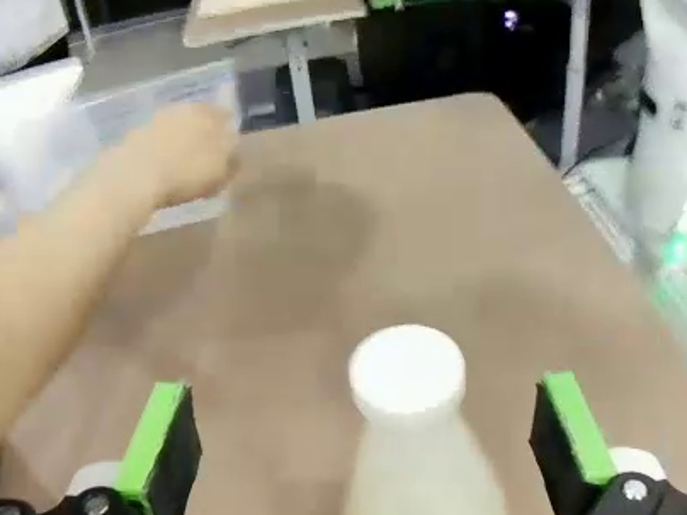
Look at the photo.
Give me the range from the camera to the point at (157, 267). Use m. 0.633m
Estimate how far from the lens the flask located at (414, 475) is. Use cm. 28.2cm
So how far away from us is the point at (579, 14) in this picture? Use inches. 68.2in
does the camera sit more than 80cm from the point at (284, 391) no
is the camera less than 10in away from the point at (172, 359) no
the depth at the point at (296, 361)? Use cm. 50.9cm
